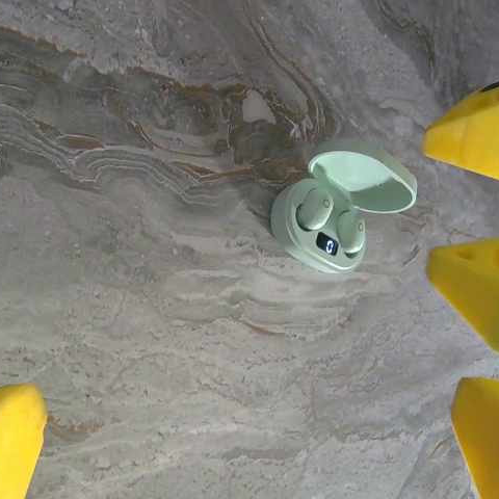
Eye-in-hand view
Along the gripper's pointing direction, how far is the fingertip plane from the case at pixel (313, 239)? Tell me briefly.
11.5 centimetres or so.

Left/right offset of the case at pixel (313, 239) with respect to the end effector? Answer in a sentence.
It comes to 3.3 centimetres right.

